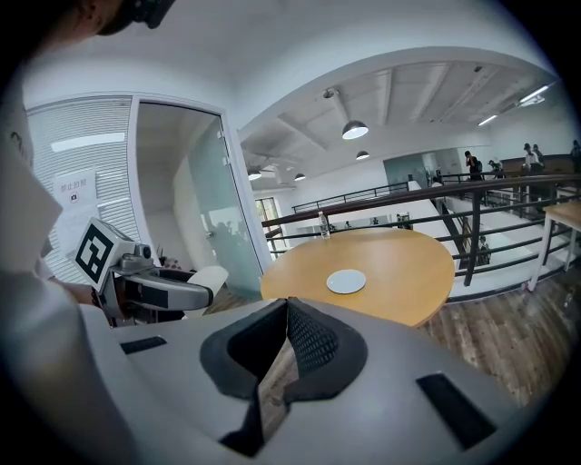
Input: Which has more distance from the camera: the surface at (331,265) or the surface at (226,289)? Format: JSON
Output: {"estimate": "surface at (226,289)"}
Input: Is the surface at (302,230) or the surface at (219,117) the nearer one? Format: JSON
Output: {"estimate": "surface at (219,117)"}
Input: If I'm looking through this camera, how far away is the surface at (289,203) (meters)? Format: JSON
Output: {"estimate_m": 7.6}
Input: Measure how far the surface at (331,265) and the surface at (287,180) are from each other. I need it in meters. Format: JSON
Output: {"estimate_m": 4.9}
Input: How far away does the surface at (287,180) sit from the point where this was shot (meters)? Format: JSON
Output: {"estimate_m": 5.1}
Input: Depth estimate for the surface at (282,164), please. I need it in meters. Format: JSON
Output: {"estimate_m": 4.9}
